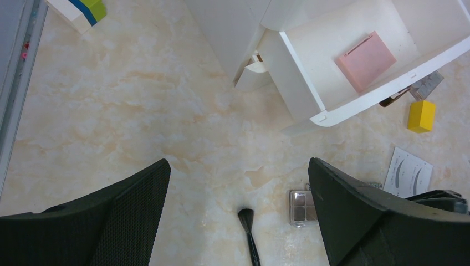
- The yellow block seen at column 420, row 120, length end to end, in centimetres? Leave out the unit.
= 5.5
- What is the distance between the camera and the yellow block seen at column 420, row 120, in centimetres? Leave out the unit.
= 40.1
